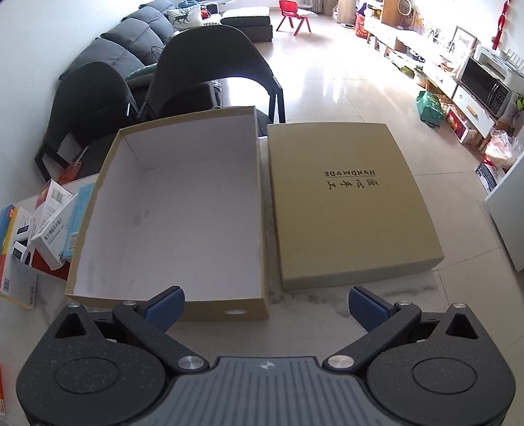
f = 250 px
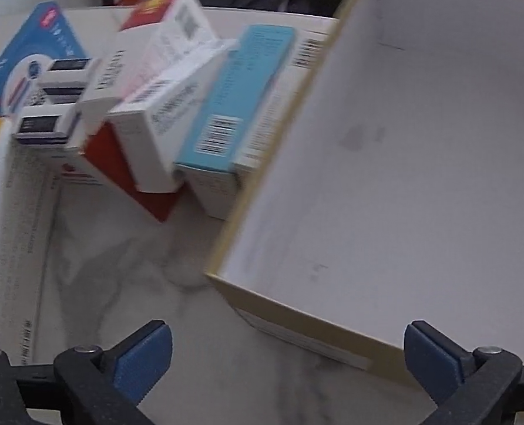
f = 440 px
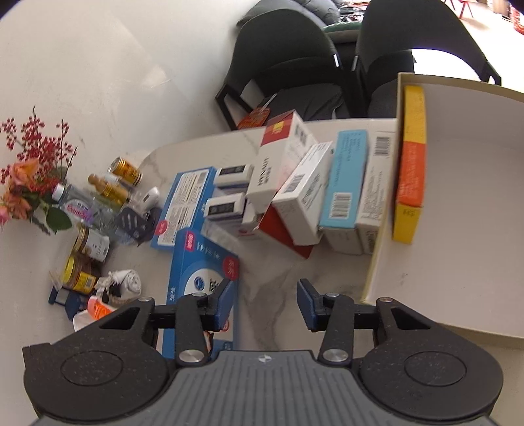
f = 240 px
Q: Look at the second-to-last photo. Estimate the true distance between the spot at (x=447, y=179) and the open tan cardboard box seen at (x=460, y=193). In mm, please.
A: 15
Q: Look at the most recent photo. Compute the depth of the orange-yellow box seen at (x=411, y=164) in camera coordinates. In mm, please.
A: 200
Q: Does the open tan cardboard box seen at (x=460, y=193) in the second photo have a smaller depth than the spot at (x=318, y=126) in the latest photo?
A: yes
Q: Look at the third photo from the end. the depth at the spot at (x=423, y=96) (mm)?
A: 1675
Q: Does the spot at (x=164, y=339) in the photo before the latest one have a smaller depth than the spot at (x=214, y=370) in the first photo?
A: no
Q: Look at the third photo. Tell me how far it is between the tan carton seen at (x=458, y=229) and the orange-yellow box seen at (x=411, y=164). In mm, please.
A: 120
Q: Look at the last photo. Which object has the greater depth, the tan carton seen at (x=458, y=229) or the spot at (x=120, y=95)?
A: spot at (x=120, y=95)
